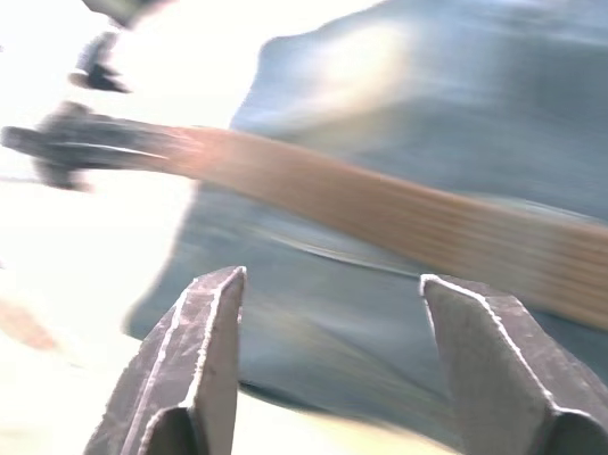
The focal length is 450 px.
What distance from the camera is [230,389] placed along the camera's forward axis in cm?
7.1

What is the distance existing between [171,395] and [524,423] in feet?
0.151

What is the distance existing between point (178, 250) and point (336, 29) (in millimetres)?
225

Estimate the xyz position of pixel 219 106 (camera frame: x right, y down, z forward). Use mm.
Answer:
(-74, -105, 392)

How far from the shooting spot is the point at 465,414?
0.076 metres

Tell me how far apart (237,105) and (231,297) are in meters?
0.321

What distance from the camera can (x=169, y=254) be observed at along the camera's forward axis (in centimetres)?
28.9

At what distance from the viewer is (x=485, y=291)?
3.04 inches

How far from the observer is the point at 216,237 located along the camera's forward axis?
27.3cm

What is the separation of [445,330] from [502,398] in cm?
2.3

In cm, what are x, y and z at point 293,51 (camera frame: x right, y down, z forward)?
(-0.9, -15.1, 38.7)

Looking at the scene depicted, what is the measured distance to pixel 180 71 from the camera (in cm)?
48.4

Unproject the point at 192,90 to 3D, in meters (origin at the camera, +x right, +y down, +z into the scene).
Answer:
(-0.109, -0.134, 0.440)

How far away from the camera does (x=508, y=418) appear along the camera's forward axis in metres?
0.062

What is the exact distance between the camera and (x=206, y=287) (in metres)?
0.077

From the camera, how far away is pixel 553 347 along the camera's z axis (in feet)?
0.208
